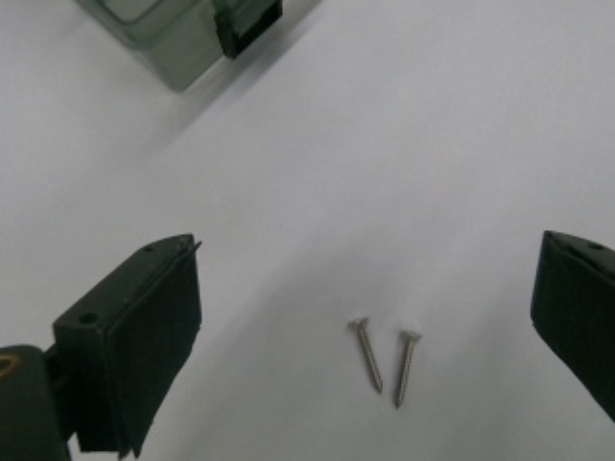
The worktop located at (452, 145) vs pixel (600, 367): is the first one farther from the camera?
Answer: yep
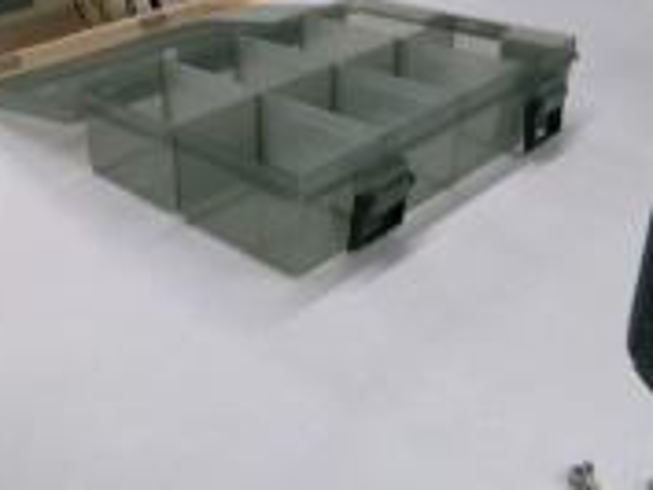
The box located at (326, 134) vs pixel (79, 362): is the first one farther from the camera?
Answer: yep
